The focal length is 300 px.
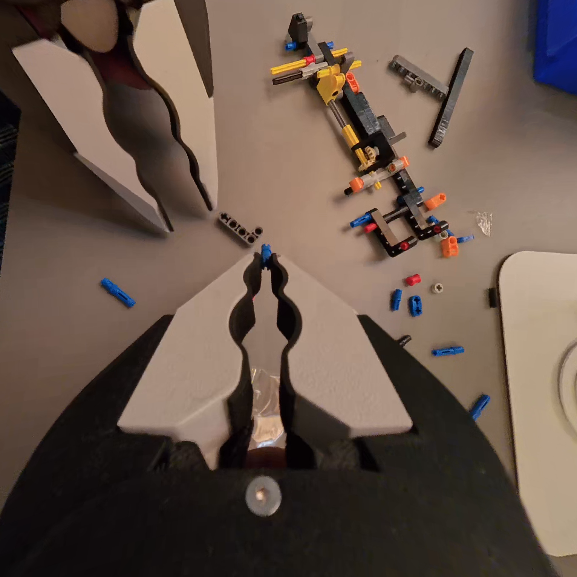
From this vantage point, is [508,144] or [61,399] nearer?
[61,399]

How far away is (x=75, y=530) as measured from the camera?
4.3 cm

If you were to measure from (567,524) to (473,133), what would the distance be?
31.6 centimetres

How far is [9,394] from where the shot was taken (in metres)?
0.17

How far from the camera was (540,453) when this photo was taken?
0.807 ft

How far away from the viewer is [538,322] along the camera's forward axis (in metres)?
0.26

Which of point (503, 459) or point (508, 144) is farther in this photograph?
point (508, 144)

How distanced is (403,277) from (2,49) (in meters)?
0.25

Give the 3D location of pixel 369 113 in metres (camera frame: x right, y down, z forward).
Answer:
(0.062, -0.137, 0.241)

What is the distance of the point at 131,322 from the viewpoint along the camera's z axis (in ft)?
0.61

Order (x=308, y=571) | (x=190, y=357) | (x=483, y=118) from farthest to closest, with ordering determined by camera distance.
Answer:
(x=483, y=118) → (x=190, y=357) → (x=308, y=571)

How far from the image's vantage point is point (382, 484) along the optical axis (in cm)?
5.3

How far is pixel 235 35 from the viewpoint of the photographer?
0.23 meters

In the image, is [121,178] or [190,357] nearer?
[190,357]

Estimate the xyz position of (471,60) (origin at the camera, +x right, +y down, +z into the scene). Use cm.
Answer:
(16.4, -20.7, 28.6)

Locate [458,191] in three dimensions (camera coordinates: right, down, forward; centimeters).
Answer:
(14.0, -8.2, 26.4)

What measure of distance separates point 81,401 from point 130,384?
10 mm

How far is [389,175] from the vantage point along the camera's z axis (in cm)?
24.2

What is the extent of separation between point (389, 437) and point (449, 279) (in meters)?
0.22

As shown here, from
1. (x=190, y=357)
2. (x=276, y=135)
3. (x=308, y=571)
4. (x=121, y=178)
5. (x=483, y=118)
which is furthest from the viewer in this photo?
(x=483, y=118)

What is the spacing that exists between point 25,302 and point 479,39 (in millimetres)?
427

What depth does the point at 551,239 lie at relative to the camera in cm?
28.2
